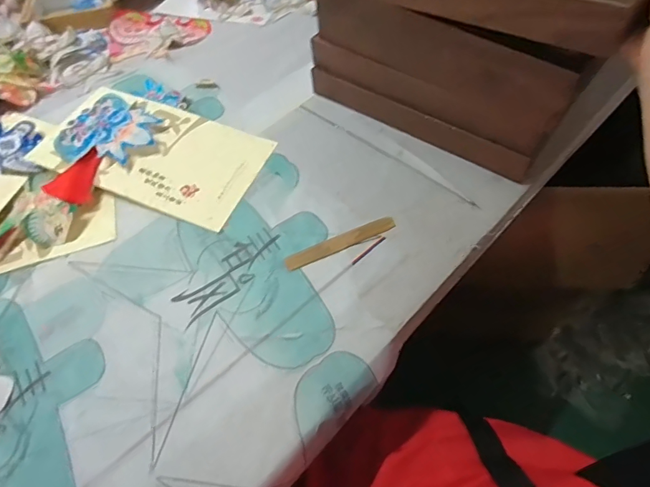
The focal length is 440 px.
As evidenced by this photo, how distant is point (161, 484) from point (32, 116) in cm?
62.6

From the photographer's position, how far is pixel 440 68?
52.1 centimetres

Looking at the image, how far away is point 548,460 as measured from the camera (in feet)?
1.566

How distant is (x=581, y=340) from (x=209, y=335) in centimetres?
97.0

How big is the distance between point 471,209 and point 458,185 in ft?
0.140

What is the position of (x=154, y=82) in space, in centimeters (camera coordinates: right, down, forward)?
(-28.3, -26.8, 73.6)

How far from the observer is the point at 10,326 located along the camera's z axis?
0.524 metres

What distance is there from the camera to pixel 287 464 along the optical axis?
41.9cm

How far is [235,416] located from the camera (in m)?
0.439

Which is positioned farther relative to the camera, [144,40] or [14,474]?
[144,40]

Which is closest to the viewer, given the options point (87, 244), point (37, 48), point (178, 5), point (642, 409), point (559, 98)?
point (559, 98)

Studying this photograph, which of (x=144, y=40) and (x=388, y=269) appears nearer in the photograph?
(x=388, y=269)

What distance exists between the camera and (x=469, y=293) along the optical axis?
846 mm

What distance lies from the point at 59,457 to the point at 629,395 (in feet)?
3.804

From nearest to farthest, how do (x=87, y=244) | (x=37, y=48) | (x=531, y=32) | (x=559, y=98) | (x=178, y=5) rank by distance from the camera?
(x=531, y=32), (x=559, y=98), (x=87, y=244), (x=37, y=48), (x=178, y=5)

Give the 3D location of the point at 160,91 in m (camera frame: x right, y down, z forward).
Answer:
(-0.266, -0.246, 0.717)

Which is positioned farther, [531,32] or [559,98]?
[559,98]

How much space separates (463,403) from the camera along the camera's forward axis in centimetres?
91.8

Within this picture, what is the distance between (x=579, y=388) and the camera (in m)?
1.023

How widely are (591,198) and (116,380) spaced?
65.6 centimetres

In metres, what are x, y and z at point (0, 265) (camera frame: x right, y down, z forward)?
(-0.421, 0.029, 0.580)

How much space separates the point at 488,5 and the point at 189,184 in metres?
0.424

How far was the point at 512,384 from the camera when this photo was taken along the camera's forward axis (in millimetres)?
904
